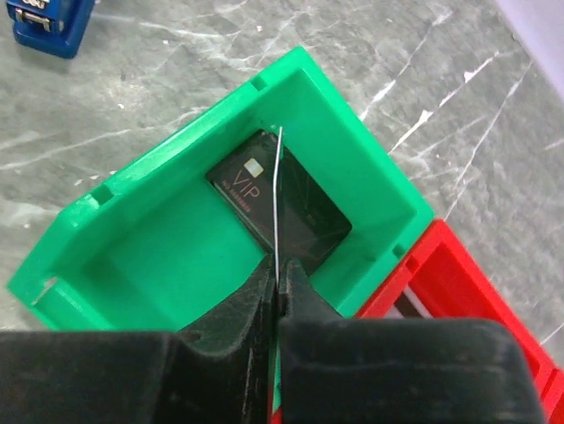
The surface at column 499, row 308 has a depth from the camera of 22.2 centimetres.
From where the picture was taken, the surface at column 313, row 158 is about 25.0 centimetres away.
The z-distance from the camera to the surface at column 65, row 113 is 23.7 centimetres.
